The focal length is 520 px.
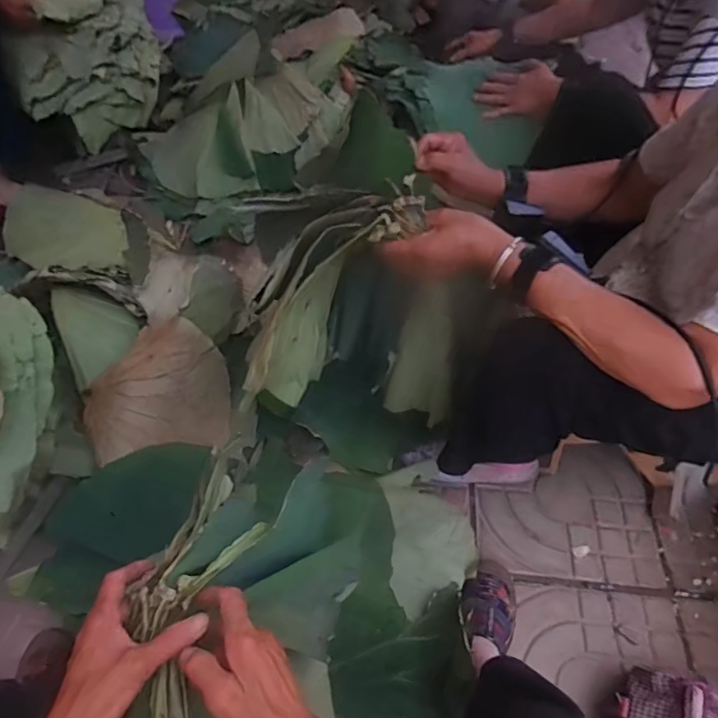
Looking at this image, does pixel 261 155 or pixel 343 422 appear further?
pixel 261 155

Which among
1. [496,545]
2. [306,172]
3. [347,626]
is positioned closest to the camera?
[347,626]

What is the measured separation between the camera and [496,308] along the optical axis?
652 mm

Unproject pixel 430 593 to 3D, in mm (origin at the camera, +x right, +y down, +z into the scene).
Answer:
(104, 354, 753)

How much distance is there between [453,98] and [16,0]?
3.035ft

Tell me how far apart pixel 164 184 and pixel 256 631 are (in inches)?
49.79

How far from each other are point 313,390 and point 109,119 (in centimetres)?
82.3

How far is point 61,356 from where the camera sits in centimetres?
92.7

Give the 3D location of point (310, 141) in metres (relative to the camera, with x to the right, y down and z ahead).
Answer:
(-0.131, -0.524, 1.380)

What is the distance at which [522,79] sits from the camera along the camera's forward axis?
1.181 m

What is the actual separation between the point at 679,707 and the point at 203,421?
0.796m

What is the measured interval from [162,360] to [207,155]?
27.46 inches

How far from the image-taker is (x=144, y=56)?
1244mm

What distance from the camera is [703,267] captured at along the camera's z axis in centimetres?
62.7

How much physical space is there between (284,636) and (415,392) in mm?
412

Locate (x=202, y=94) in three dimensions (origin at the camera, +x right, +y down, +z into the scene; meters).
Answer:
(-0.430, -0.695, 1.487)

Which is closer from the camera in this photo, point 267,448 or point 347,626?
point 347,626

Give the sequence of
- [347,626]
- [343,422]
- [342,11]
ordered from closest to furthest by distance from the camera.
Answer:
[347,626] → [343,422] → [342,11]

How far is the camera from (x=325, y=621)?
575mm

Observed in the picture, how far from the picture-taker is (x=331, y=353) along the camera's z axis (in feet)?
2.693

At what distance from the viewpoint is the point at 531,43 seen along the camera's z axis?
1.432 metres

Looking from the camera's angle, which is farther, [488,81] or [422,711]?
[488,81]

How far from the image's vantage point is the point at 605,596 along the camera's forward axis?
2.682 feet
